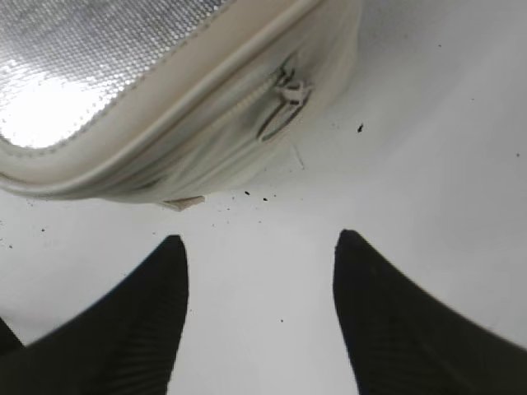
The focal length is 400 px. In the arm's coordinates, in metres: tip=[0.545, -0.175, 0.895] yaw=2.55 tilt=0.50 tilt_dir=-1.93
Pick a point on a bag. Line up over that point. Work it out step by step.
Bag: at (145, 100)
Going straight down, the gripper lands at: (281, 238)
Gap right in the picture ≈ -0.024 m
Gap up in the picture ≈ 0.043 m
Picture right, in the arm's axes = (cos(yaw), sin(yaw)) = (cos(2.55), sin(2.55)) = (-0.830, 0.558)
Picture up, in the arm's axes = (-sin(yaw), cos(yaw)) = (-0.558, -0.830)
Move = gap right · picture right + gap up · picture up = -0.024 · (-0.830, 0.558) + 0.043 · (-0.558, -0.830) = (-0.004, -0.049) m
Target = tip + move = (0.545, -0.175) + (-0.004, -0.049) = (0.541, -0.224) m
Distance to move = √((-0.004)² + (-0.049)²) = 0.049 m
Lined up before moving (within 0.02 m)? 0.049 ≥ 0.02, so no
